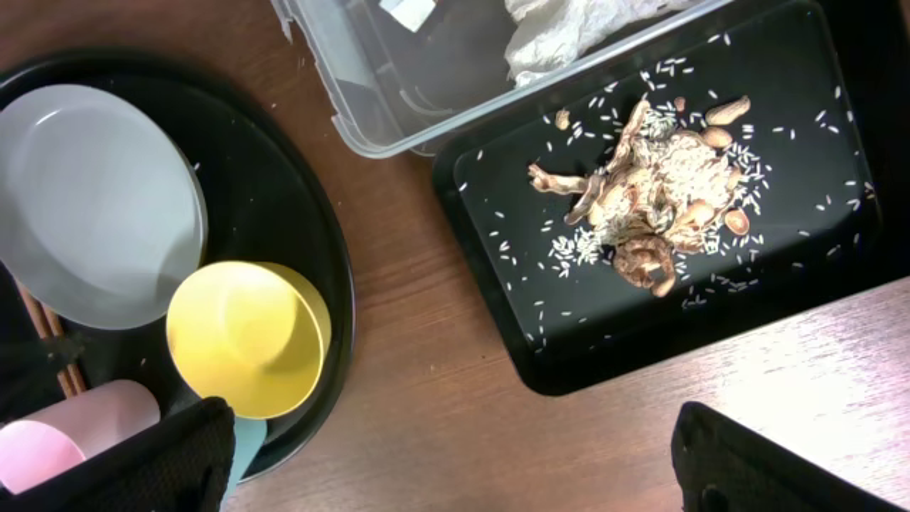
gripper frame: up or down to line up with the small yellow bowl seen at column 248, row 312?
down
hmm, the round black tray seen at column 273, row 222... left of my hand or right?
left
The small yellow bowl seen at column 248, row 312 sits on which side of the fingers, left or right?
left
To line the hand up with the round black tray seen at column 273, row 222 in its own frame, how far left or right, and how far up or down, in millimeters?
left 138 millimeters, then down 52 millimeters
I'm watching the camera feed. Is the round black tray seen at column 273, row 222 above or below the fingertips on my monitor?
above
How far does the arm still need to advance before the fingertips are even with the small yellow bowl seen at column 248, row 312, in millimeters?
245 millimeters
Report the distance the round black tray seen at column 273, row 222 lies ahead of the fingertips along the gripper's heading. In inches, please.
10 inches
